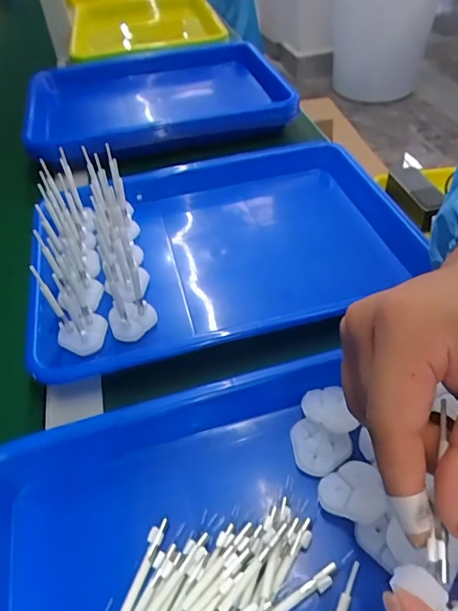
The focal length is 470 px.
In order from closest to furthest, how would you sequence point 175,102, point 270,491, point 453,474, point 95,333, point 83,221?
1. point 453,474
2. point 270,491
3. point 95,333
4. point 83,221
5. point 175,102

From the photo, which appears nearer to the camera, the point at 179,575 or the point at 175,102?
the point at 179,575

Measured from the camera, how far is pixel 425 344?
182mm

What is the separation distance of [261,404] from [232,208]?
26.6 cm

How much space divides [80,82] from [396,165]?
1.681 meters

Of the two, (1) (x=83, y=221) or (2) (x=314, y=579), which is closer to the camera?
(2) (x=314, y=579)

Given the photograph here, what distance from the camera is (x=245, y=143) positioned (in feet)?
1.961

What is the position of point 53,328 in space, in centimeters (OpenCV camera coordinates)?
(-14.3, 1.9, 38.0)

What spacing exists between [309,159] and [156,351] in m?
0.310

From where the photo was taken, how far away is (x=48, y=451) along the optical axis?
0.935ft

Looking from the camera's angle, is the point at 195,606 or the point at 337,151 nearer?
the point at 195,606

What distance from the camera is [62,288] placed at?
38.6 centimetres

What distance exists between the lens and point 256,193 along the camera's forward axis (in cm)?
52.3

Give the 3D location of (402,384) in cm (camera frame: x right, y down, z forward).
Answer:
(6.6, 3.0, 17.9)

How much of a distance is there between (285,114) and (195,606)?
0.520 meters

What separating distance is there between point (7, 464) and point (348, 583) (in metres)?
0.203

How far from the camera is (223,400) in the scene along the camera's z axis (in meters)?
0.306

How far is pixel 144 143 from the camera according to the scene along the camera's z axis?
1.825ft

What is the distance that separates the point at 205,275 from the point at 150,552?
232mm

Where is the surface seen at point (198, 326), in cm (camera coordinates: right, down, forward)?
(-2.5, 1.7, 38.3)

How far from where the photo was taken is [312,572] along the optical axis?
24.4cm

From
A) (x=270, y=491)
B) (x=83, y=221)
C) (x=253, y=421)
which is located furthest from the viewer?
(x=83, y=221)

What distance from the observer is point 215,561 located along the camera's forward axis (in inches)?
9.78
